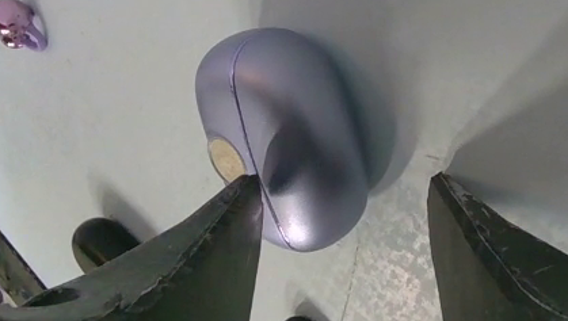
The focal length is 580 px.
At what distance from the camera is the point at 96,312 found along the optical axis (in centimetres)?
6.6

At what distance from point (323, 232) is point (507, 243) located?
2.58 inches

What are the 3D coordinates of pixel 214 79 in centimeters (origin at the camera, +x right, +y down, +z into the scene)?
(-1.7, -2.1, 15.4)

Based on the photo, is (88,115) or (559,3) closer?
(559,3)

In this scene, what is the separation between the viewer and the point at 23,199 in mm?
448

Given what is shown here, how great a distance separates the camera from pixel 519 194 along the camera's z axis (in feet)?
0.429

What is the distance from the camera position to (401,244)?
169 mm

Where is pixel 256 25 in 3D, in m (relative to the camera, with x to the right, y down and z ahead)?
(-0.007, -0.039, 0.169)

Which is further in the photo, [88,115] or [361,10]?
[88,115]

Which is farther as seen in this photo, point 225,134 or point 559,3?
point 225,134

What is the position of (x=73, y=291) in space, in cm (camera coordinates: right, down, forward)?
(-2.6, 1.7, 7.9)

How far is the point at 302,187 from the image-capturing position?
0.146m

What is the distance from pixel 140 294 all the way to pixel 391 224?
10.5cm

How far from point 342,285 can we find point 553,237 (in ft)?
0.284

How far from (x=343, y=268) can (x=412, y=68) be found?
85 millimetres

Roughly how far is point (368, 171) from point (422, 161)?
0.068 ft

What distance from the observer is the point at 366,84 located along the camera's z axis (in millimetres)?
150

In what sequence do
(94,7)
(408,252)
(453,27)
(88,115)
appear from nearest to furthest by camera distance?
(453,27)
(408,252)
(94,7)
(88,115)

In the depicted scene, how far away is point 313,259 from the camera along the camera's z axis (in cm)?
20.7

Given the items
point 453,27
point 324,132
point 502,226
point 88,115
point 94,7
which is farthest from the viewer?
point 88,115

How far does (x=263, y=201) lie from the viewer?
0.153 meters

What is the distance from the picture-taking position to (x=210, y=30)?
0.187 meters

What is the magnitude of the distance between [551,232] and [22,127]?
0.326 m
